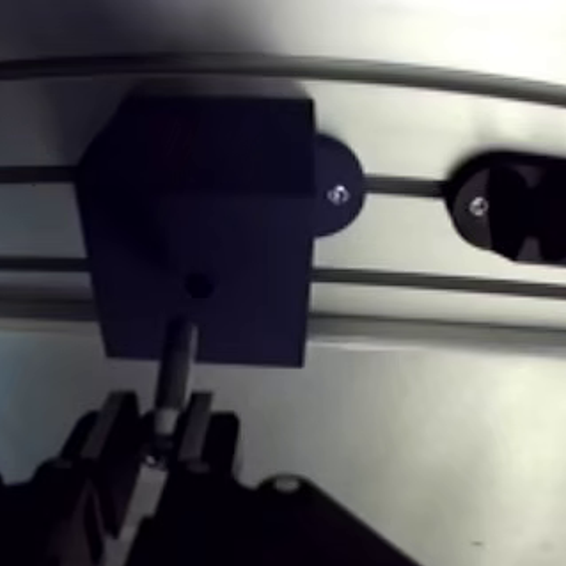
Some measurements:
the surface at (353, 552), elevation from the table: 0.188 meters.
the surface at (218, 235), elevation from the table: 0.068 meters.
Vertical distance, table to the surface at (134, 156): 0.048 meters.
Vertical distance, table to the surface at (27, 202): 0.000 meters.
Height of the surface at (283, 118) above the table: 0.018 meters.
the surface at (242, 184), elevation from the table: 0.062 meters.
